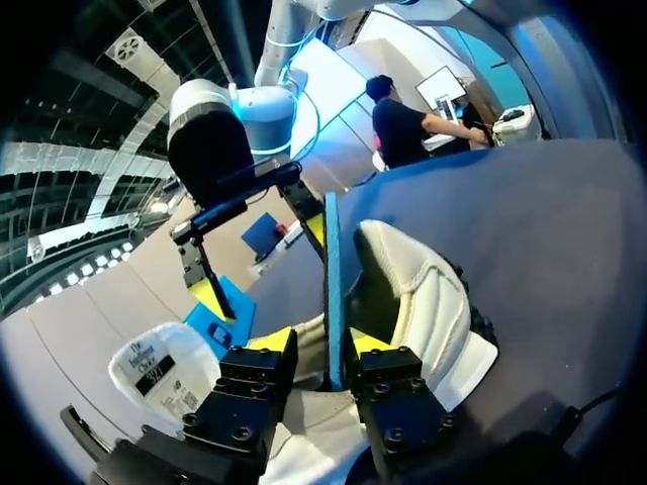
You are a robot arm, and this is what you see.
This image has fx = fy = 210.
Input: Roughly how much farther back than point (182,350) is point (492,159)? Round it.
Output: 6 in
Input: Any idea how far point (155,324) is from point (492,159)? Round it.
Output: 99 in
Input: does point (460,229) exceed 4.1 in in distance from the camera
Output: yes
